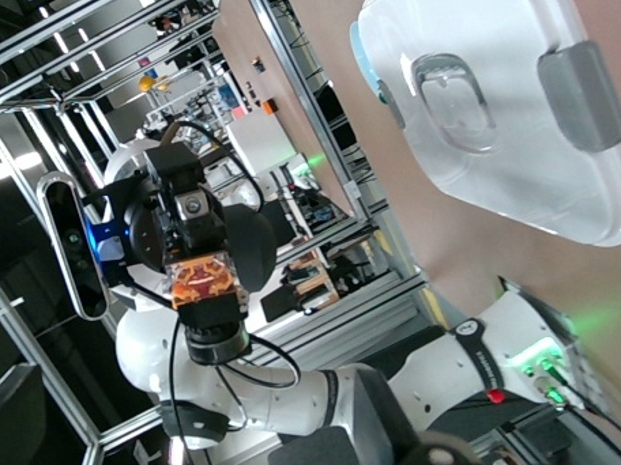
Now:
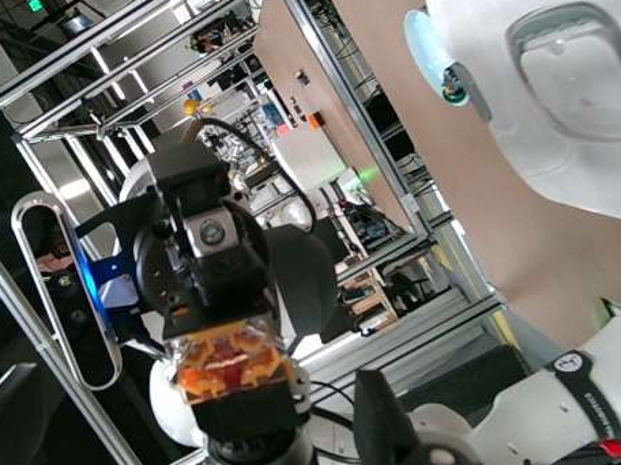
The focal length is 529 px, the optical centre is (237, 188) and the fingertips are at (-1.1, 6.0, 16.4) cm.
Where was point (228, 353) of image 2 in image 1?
[202, 275]
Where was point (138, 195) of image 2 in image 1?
[126, 177]
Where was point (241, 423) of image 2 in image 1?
[207, 317]
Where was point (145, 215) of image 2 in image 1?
[134, 192]
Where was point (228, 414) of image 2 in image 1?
[200, 311]
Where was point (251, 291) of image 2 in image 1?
[216, 240]
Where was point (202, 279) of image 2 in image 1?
[187, 232]
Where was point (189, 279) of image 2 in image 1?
[173, 239]
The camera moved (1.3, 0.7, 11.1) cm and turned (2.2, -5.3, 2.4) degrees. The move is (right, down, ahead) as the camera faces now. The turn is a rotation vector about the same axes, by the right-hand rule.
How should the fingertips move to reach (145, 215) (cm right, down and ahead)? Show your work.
Same point in image 1: (134, 192)
Lens distortion: small
Corrected for the turn = (134, 192) rotated by (-2.2, 5.3, -2.4) degrees = (185, 215)
Parallax in x = 185 - 145 = 40 px
Pixels from centre = 185 - 237 = -52 px
Depth = (focal length · move right - pixels from centre · move ahead) / parallax = (529 · 1.3 - (-52) · 11.1) / 40 = (687.7 - (-577.2)) / 40 = 1264.9 / 40 = 31.6 cm
Right of the camera = (x - centre x) · depth / focal length = (145 - 237) · 31.6 / 529 = -5.5 cm
Down from the camera = (y - centre y) · depth / focal length = (215 - 188) · 31.6 / 529 = 1.6 cm
From the fingertips = (right, down, depth) - fingertips = (-5.5, 1.6, 31.6) - (-1.1, 6.0, 16.4) = (-4.4, -4.4, 15.2) cm
Between the fingers? no
